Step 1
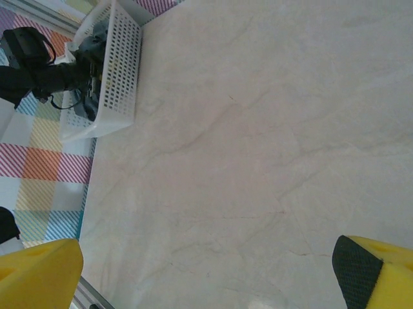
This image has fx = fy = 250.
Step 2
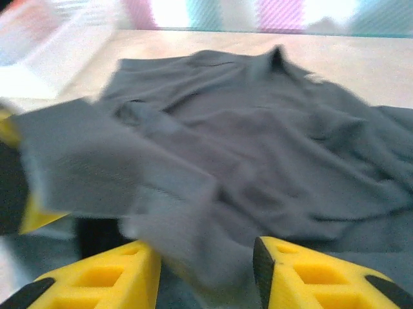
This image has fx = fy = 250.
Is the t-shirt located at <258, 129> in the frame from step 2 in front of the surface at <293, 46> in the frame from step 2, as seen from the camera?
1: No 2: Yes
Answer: 2
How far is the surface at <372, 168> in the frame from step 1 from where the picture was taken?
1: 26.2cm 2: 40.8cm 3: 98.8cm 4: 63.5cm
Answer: 1
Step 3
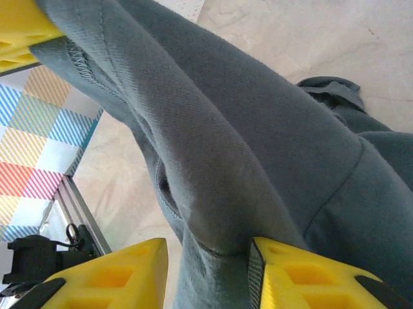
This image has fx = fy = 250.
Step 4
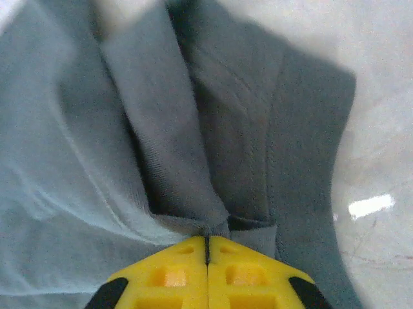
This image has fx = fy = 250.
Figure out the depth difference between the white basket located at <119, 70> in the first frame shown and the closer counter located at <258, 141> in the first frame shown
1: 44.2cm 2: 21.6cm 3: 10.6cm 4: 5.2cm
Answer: 2
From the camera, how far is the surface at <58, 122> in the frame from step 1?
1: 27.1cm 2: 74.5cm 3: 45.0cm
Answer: 2
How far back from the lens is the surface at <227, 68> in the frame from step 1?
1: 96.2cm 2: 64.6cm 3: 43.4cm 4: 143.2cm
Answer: 3
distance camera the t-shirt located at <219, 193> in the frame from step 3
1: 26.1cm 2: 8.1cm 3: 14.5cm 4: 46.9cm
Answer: 2
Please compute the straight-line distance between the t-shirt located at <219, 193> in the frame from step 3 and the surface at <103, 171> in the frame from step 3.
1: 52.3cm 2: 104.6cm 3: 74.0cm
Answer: 1
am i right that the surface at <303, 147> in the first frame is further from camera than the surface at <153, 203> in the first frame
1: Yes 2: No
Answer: 2
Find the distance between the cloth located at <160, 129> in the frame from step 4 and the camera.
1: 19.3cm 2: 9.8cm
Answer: 2
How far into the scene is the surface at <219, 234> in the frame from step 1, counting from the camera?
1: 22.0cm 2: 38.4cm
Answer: 2
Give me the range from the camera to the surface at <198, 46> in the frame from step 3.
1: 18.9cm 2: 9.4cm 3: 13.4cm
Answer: 2
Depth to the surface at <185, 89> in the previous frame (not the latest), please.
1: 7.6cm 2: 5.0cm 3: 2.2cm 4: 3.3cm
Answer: 1
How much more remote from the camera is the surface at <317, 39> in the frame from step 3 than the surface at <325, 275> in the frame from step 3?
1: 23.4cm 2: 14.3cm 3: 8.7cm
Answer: 1
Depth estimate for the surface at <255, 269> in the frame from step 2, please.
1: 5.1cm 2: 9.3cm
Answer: 2
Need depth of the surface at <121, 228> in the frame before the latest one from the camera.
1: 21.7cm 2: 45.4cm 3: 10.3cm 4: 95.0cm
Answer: 2
